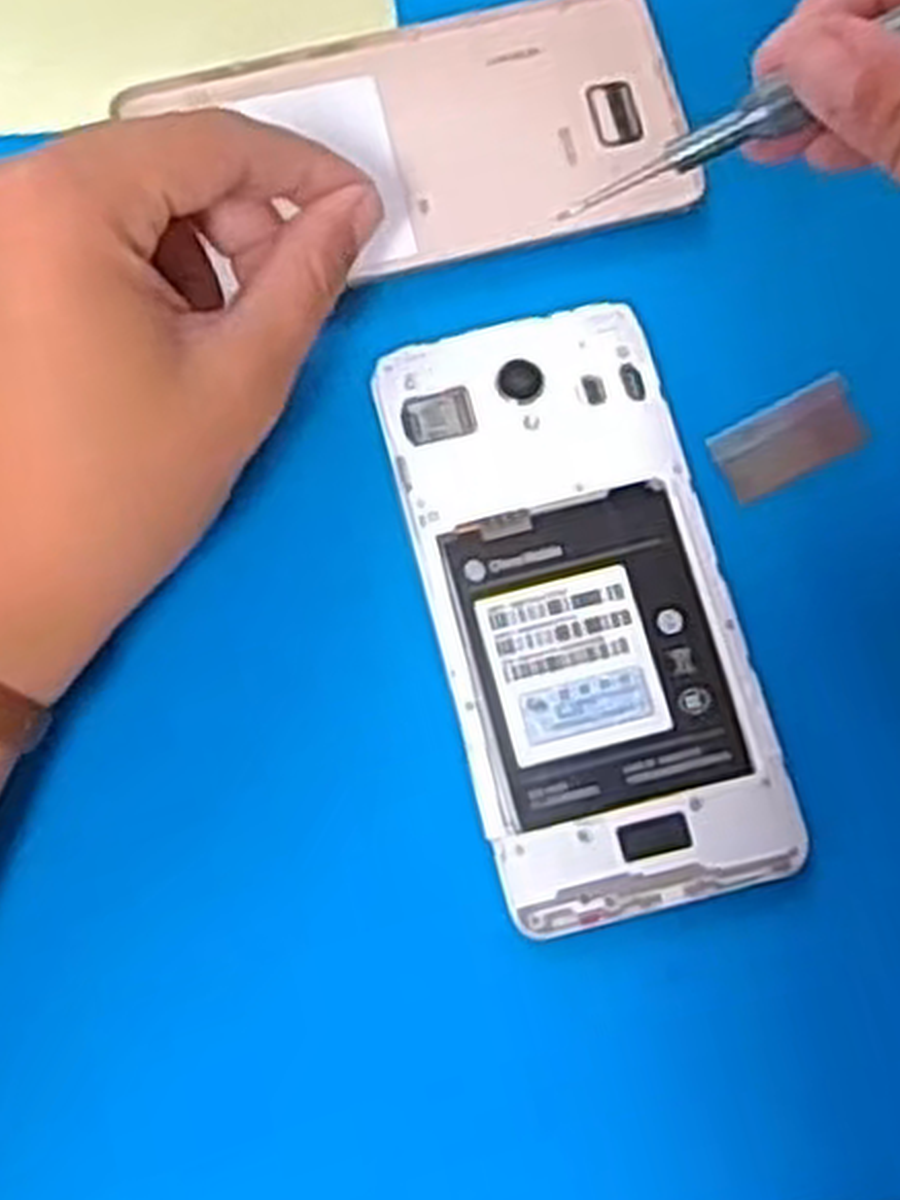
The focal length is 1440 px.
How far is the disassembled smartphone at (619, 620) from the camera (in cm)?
34.2
